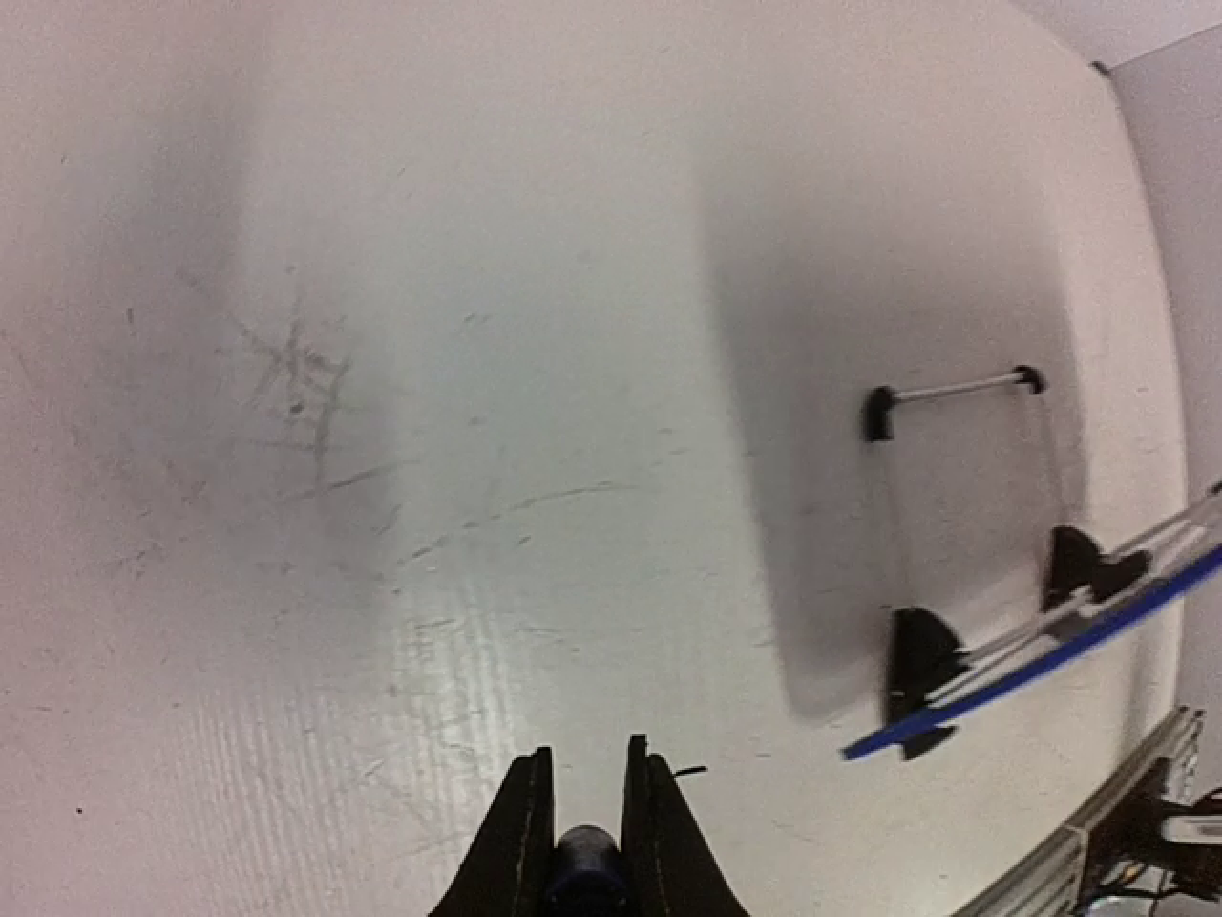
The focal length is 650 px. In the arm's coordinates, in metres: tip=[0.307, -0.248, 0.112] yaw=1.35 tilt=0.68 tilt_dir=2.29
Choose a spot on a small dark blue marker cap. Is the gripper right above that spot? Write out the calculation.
Small dark blue marker cap: at (583, 870)
Spot straight below the gripper: (596, 776)
Offset right in the picture ≈ -0.015 m
Offset up in the picture ≈ 0.001 m
Picture right, in the arm's axes = (cos(yaw), sin(yaw)) = (cos(1.35), sin(1.35)) = (0.219, 0.976)
Picture up, in the arm's axes = (-sin(yaw), cos(yaw)) = (-0.976, 0.219)
Move = offset right * picture right + offset up * picture up = -0.015 * (0.219, 0.976) + 0.001 * (-0.976, 0.219) = (-0.004, -0.014) m
Target = tip + move = (0.307, -0.248) + (-0.004, -0.014) = (0.303, -0.262) m
Length of the move = sqrt((-0.004)^2 + (-0.014)^2) = 0.015 m
Lined up (within 0.02 m)? 0.015 < 0.02, so yes
